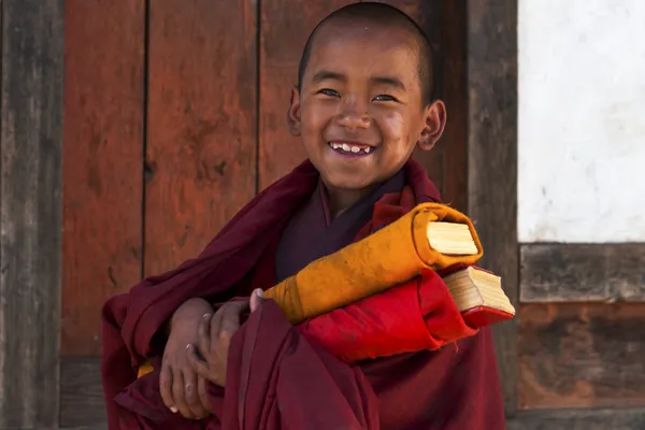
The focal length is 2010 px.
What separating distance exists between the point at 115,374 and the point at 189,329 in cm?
42

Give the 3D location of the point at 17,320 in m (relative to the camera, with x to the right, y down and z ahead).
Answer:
(-0.71, 0.25, 4.71)

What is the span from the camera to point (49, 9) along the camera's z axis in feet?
15.4

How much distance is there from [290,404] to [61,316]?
2.80 meters

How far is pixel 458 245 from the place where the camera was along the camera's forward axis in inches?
87.4

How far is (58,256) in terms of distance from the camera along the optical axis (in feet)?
15.5

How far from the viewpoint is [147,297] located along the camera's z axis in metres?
2.84

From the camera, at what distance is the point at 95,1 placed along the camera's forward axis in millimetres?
5012

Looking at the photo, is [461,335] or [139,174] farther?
[139,174]

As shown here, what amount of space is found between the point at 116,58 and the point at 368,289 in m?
2.81

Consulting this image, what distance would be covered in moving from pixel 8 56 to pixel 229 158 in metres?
0.69

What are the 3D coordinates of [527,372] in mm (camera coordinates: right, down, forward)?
(517, 397, 5082)

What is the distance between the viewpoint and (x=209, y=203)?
5.08 meters

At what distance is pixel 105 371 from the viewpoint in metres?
3.04

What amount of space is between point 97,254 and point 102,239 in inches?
1.6

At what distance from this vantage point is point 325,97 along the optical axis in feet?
9.02

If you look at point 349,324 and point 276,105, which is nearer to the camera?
point 349,324

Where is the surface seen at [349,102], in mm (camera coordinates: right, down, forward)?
(37, -151, 2699)

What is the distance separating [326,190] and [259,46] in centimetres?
218

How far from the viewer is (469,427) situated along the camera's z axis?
2.45 m
